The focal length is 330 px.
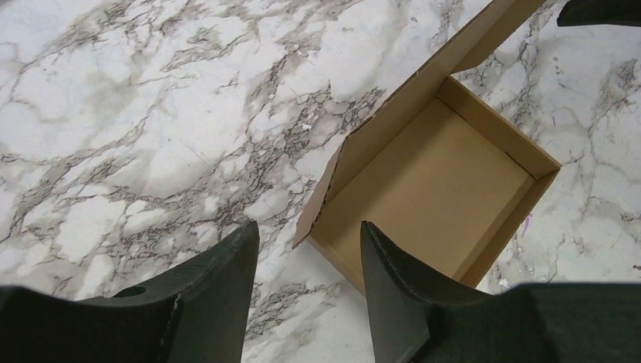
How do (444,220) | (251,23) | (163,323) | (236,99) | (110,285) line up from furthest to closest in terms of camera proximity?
(251,23) → (236,99) → (444,220) → (110,285) → (163,323)

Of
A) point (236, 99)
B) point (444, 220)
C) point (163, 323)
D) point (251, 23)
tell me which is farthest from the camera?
point (251, 23)

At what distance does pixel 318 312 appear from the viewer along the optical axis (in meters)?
0.262

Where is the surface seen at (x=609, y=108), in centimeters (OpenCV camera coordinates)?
(31.3, -7.9, 35.5)

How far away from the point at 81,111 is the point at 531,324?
1.216ft

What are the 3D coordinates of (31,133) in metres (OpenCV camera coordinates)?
(-0.254, -0.042, 0.295)

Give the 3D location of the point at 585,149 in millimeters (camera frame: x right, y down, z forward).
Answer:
(270, -33, 335)

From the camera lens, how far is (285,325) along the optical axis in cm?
25.7

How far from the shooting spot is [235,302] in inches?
4.24

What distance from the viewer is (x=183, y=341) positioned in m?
0.068

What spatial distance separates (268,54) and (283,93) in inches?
1.96

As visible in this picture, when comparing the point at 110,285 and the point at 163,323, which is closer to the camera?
the point at 163,323

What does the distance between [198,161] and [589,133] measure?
1.289 ft

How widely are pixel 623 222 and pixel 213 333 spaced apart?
38.7cm

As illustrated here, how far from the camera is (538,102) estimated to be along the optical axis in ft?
1.149

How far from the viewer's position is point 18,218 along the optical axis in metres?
0.269

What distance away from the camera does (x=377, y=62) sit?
350 millimetres

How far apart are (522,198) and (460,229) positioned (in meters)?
0.071

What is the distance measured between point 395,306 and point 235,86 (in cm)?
29.4

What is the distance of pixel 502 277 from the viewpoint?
0.283m

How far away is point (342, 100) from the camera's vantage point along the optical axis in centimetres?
33.1

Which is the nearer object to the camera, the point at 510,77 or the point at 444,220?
the point at 444,220

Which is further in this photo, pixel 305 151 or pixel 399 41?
pixel 399 41
